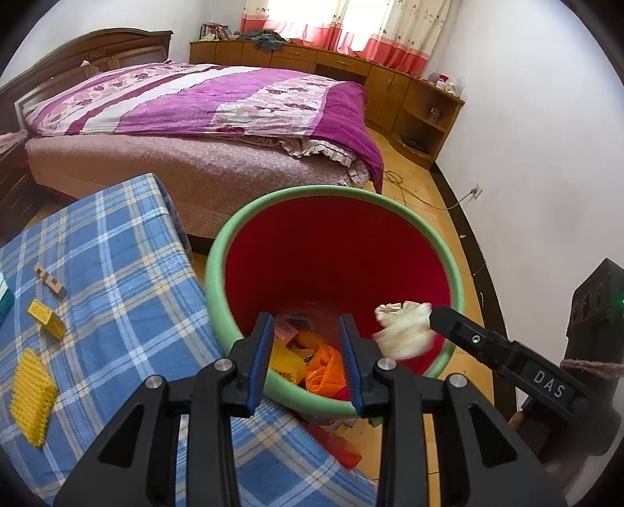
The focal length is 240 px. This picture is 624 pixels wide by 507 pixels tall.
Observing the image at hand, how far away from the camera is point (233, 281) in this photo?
8.36 inches

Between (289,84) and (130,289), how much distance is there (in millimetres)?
1275

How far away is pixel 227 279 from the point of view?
189 millimetres

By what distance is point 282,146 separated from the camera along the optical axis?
55.7 cm

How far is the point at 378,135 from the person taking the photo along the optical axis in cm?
232.7

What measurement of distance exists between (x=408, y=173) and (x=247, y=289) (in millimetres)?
1936

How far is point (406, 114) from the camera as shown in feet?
6.632

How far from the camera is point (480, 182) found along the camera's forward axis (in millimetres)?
1220

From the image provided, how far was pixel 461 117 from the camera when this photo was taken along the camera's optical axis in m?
1.471

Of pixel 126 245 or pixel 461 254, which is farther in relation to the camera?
pixel 461 254

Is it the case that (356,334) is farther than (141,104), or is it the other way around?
(141,104)

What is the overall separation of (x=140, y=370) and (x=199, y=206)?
0.566 metres

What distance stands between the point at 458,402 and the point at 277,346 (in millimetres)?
306

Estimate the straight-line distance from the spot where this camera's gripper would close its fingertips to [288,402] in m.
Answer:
0.060

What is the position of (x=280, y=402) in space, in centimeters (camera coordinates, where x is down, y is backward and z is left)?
(9.6, -13.9, 1.9)

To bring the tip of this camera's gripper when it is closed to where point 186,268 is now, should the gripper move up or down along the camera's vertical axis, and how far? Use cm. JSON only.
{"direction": "up", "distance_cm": 2.5}

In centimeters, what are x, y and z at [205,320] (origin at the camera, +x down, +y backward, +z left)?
(5.0, -17.6, 8.4)

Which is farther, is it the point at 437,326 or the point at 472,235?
the point at 472,235

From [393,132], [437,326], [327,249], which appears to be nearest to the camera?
[437,326]

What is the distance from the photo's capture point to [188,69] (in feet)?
4.451

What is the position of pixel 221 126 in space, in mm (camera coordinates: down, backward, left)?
(-359, -553, 240)

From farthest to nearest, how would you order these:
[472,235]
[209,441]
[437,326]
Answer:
[472,235], [437,326], [209,441]

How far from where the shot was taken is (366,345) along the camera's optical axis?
91mm

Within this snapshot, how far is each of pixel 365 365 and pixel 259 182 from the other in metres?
0.547

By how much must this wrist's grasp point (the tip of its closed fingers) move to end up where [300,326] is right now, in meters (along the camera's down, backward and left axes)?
(0.082, -0.271, 0.014)

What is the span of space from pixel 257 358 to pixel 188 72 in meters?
2.060

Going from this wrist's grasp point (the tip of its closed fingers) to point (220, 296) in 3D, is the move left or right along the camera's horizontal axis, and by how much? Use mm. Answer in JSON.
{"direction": "left", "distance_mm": 62}
